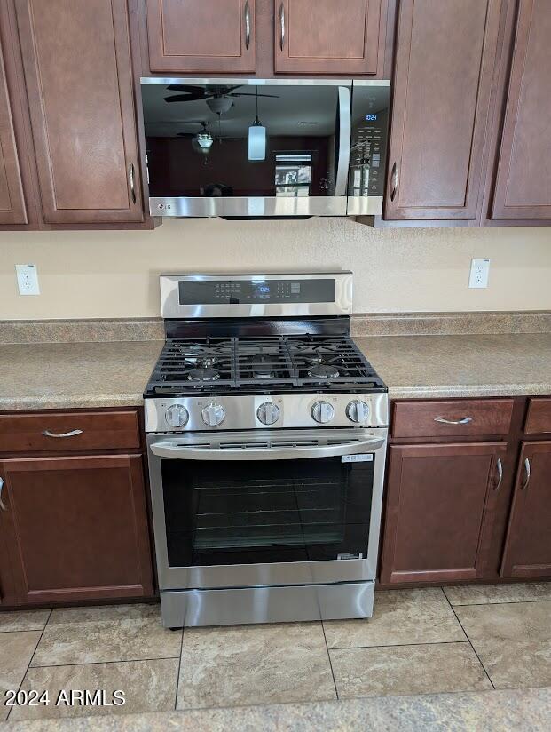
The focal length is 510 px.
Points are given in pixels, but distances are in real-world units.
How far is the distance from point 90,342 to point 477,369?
155 centimetres

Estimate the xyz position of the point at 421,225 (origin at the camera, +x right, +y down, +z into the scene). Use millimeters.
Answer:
(531, -513, 1848)

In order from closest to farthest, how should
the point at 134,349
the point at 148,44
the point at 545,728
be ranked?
the point at 545,728 → the point at 148,44 → the point at 134,349

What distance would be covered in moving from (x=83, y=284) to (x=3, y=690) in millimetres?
1472

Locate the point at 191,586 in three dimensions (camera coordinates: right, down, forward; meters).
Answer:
(-0.30, 0.78, 1.80)

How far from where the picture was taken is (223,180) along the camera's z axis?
1.68 meters

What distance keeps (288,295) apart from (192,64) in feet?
2.93

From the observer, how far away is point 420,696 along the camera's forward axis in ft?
2.17

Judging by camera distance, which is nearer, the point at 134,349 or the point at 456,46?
the point at 456,46

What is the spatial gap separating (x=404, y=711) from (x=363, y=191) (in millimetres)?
1529

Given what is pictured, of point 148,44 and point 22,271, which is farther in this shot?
point 22,271

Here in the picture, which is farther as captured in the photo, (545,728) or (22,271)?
(22,271)

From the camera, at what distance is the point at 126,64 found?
1601mm

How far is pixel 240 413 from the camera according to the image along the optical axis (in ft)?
5.28

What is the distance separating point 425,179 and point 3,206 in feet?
4.78

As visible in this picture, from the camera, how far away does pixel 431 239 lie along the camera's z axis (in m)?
2.17

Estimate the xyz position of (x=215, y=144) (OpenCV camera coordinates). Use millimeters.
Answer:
(-195, -715, 1635)

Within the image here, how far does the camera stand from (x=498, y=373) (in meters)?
1.79

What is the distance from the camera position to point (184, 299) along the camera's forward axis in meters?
2.09

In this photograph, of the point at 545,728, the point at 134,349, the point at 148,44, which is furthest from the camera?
the point at 134,349

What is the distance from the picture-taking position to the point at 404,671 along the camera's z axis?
170 cm

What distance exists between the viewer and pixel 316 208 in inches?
68.2

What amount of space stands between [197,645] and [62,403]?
98cm
